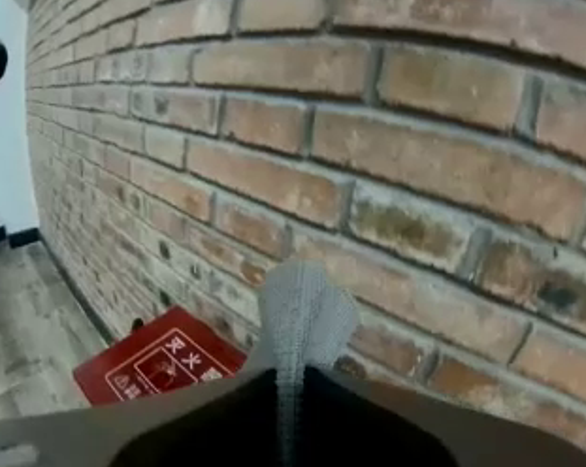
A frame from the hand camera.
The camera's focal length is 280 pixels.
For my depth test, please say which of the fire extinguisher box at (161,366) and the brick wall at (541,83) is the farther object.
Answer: The farther one is the fire extinguisher box.
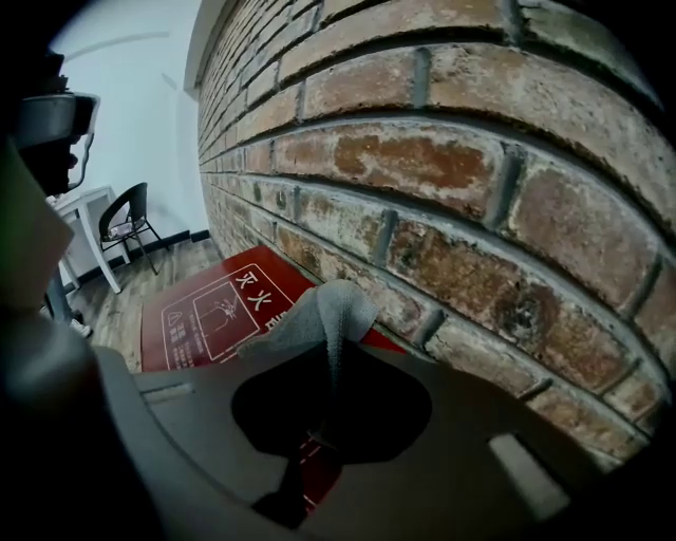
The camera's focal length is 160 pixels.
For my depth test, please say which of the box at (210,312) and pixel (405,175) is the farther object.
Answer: The farther one is the box at (210,312).
